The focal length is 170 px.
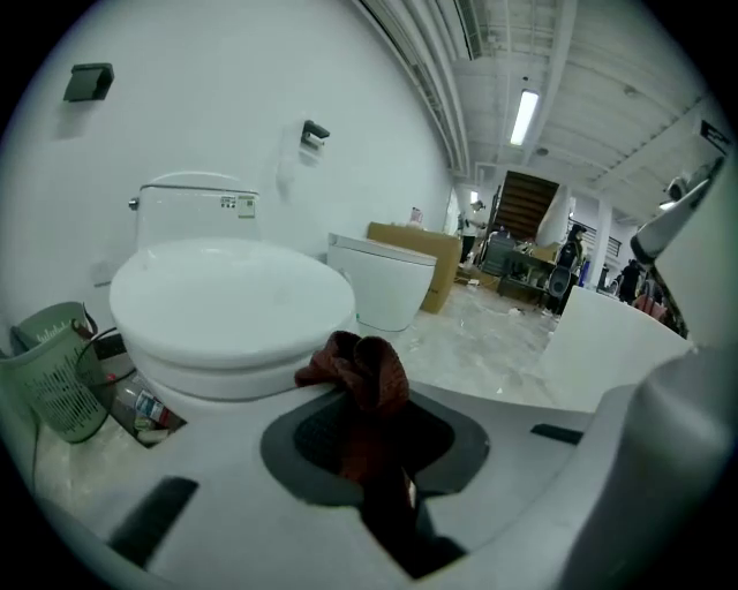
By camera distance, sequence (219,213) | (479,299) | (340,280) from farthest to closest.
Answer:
(479,299), (219,213), (340,280)

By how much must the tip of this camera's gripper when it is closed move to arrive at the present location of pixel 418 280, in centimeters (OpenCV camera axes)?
(26.0, -12.1, 79.5)

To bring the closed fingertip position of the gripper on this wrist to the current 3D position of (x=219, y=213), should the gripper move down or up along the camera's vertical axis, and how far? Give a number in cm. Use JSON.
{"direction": "up", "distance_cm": 28.9}

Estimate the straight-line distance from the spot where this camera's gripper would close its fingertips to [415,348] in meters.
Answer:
0.868

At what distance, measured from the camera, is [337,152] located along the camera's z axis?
39.57 inches

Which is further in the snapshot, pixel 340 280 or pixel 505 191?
pixel 505 191

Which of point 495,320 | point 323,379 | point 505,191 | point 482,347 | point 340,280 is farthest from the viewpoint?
point 505,191

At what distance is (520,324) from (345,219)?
2.063 meters

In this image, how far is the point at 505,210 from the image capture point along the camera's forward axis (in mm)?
3623

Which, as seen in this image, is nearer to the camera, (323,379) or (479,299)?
(323,379)

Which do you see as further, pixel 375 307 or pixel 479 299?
pixel 479 299

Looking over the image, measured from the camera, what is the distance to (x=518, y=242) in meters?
2.961

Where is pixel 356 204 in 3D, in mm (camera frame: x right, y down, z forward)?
(-92, -748, 1370)

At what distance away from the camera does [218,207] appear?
1.275ft

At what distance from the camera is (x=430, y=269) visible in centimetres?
90.6

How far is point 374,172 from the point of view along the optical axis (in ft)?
4.552

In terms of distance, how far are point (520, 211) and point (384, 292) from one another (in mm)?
4942

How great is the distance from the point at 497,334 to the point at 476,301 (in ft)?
3.270

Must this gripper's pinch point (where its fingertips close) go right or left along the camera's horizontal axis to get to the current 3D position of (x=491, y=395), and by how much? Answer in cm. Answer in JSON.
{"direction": "right", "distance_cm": 53.9}

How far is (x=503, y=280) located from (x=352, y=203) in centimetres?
329.6

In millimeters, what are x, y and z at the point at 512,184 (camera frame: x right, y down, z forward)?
(3369, -2528, 2958)

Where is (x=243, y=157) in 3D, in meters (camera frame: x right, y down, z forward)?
(-0.581, -0.640, 0.587)

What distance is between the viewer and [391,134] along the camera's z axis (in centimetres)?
136.7

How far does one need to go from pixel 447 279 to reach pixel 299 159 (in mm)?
1353

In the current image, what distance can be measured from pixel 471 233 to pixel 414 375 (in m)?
3.972

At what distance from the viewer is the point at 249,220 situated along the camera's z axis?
0.472 metres

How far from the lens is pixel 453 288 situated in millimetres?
2584
